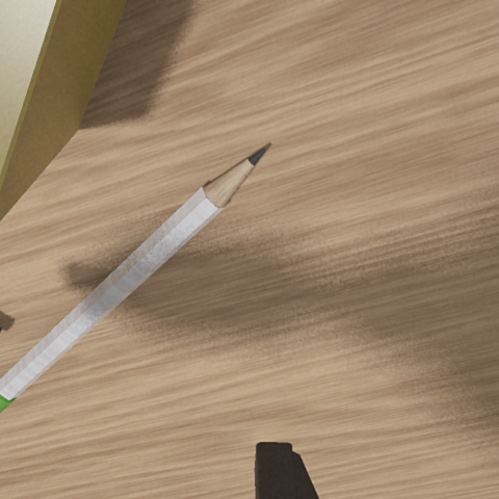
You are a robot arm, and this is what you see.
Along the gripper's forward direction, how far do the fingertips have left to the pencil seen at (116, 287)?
51mm more.
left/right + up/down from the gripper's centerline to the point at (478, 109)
The move is 80mm to the right and 47mm up.
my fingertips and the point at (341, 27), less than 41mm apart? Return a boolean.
False
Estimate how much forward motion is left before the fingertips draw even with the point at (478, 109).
The point at (478, 109): 53mm.
